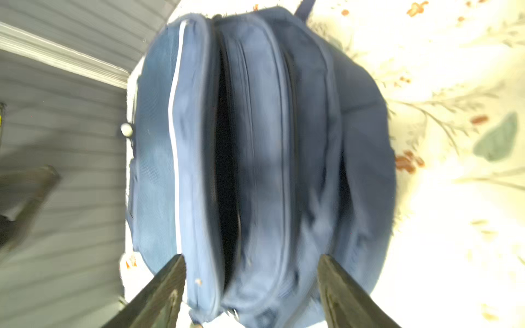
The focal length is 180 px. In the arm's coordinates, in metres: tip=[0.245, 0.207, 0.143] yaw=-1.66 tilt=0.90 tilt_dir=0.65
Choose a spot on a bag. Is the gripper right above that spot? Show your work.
Bag: at (263, 182)
Where the gripper would land: (283, 249)
Error right in the picture ~ -0.008 m
Error up in the picture ~ 0.039 m
Picture right, in the arm's axes = (cos(yaw), sin(yaw)) = (cos(-1.66), sin(-1.66)) = (-0.089, -0.996)
Picture up, in the arm's axes = (-sin(yaw), cos(yaw)) = (0.996, -0.089)
Move = error right * picture right + error up * picture up = -0.008 * (-0.089, -0.996) + 0.039 * (0.996, -0.089) = (0.040, 0.004) m
Goal = tip + move = (0.245, 0.207) + (0.040, 0.004) = (0.285, 0.211) m
Distance to move = sqrt(0.040**2 + 0.004**2) = 0.040 m
Lined up (within 0.02 m)? 0.040 >= 0.02, so no
